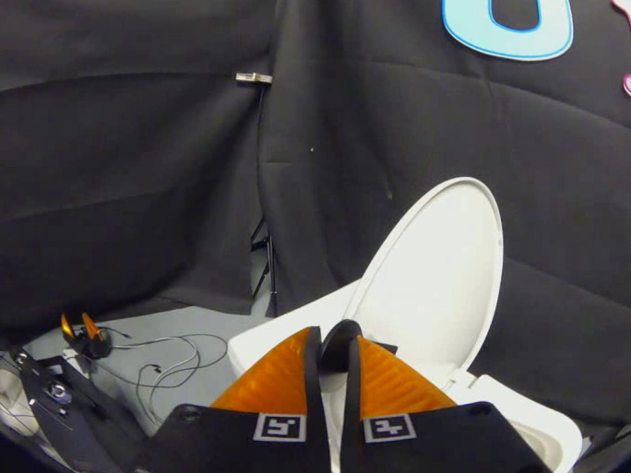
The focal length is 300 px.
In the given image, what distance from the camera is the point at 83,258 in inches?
29.06

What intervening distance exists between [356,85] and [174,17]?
55.4 cm

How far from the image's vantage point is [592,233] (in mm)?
399

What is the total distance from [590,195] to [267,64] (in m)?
0.935

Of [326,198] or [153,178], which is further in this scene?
[326,198]

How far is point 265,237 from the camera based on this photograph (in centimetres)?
117.5

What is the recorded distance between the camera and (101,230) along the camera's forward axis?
28.86 inches

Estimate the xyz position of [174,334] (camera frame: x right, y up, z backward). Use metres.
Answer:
(-0.546, -0.440, -1.026)

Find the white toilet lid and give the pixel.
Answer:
[444,277]

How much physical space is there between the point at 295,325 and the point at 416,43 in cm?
70.8

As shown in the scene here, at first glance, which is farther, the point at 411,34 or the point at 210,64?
the point at 210,64

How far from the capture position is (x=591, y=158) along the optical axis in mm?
359

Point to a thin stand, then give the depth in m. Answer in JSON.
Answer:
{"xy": [266, 260], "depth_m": 1.194}

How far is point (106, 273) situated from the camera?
82.8 centimetres

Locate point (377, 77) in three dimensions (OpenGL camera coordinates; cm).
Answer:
(15.2, 45.8, -65.3)

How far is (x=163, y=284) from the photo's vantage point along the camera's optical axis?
1.027 m

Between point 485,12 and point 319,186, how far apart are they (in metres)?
0.771

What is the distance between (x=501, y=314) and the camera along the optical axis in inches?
23.82
